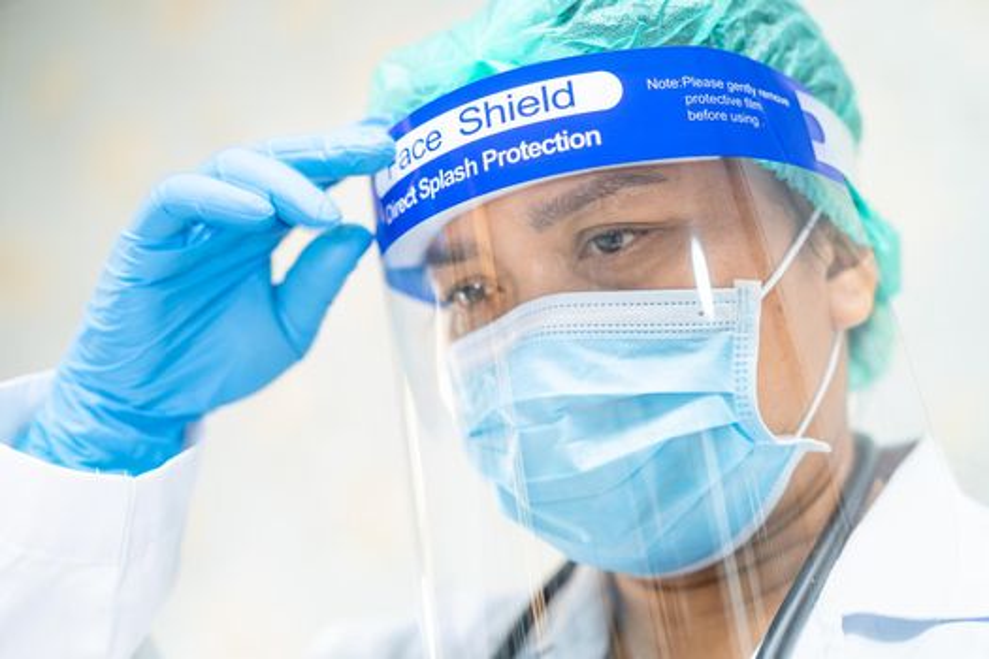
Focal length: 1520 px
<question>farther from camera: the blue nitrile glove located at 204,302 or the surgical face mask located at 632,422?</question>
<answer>Comparing the surgical face mask located at 632,422 and the blue nitrile glove located at 204,302, the more distant object is the blue nitrile glove.</answer>
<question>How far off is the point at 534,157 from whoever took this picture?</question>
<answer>Along the camera's viewing axis, the point at 534,157 is 499 mm out.</answer>
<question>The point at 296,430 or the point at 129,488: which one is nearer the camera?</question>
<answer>For the point at 296,430 versus the point at 129,488, closer to the camera is the point at 129,488.</answer>
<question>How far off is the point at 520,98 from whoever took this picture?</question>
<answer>The photo places the point at 520,98 at a depth of 506 mm.</answer>
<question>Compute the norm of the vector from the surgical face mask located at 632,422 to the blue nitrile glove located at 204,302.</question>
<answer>The distance separating the surgical face mask located at 632,422 and the blue nitrile glove located at 204,302 is roughly 192 mm.</answer>
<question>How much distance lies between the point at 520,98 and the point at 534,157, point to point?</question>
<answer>The point at 534,157 lies at a distance from the point at 520,98 of about 21 mm.</answer>
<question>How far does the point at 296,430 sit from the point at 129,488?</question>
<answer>Between the point at 129,488 and the point at 296,430, the distance is 188 mm.</answer>
